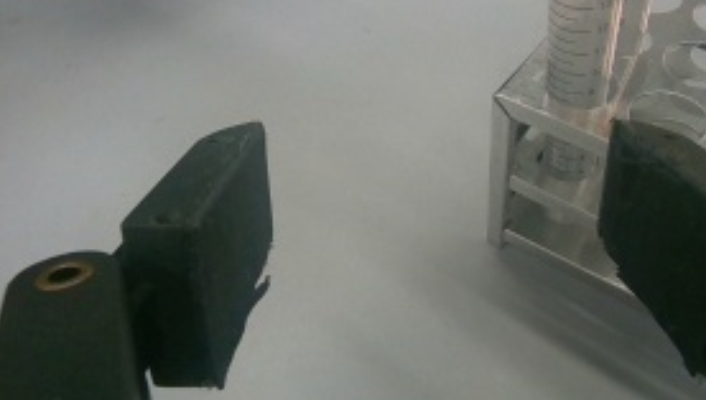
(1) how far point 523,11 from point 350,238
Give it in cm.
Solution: Roughly 15.9 cm.
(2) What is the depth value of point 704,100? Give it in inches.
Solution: Roughly 5.2 in.
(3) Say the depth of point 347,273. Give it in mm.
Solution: Roughly 205 mm.
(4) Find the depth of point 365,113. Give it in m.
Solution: Roughly 0.252 m.
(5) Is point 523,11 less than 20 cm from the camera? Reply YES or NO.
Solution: NO.
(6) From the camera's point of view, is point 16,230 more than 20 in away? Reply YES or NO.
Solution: NO.
